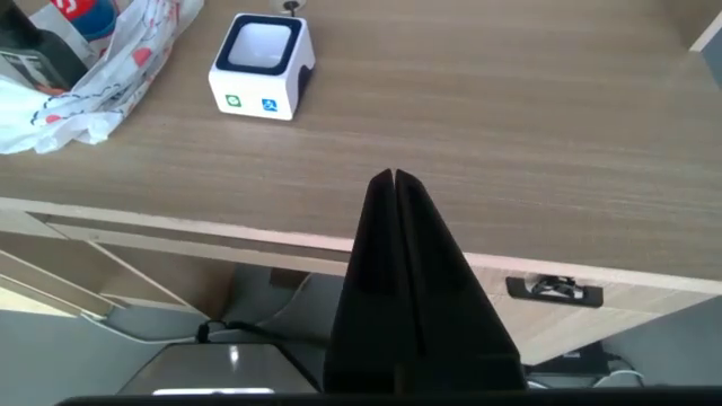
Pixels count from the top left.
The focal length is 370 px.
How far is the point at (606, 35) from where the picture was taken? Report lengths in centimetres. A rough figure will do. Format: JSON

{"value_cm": 55}

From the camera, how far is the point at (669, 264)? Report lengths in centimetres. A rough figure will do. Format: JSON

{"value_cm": 36}

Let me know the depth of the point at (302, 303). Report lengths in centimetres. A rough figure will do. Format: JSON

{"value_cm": 103}

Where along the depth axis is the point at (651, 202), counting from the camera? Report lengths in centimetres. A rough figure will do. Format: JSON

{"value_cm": 39}

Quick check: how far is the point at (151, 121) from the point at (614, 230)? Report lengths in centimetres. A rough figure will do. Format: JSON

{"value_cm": 55}

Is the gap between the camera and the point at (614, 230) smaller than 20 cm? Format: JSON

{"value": false}

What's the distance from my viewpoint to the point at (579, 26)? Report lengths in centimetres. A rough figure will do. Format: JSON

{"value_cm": 56}

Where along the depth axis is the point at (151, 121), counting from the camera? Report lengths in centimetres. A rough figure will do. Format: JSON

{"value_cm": 46}

